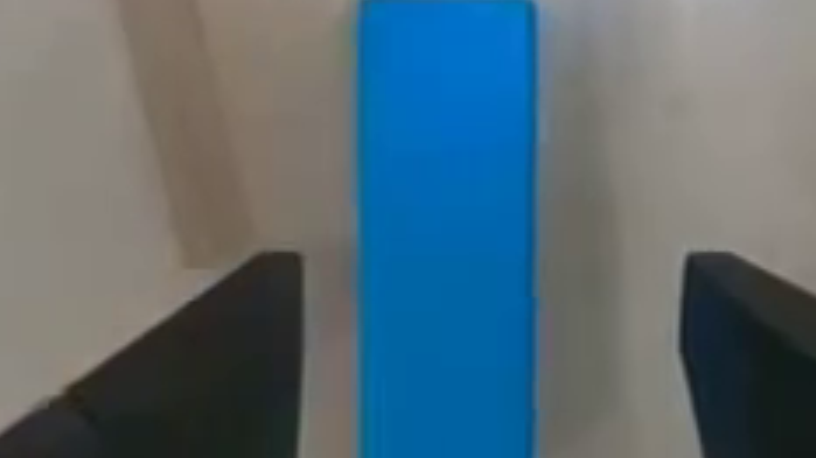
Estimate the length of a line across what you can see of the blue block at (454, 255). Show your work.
Physical span ~ 2.4 cm
Opposite edges: (358, 255), (534, 255)
Apparent span = 534 - 358 = 176 px
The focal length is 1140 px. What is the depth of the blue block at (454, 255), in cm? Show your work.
Distance from the camera = focal length * physical span / apparent span = 1140 * 2.4 / 176 = 15.5 cm
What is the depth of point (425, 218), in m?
0.15
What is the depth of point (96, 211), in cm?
17.2
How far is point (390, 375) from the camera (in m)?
0.15
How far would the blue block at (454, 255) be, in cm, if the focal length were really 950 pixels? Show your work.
Distance from the camera = focal length * physical span / apparent span = 950 * 2.4 / 176 = 13.0 cm
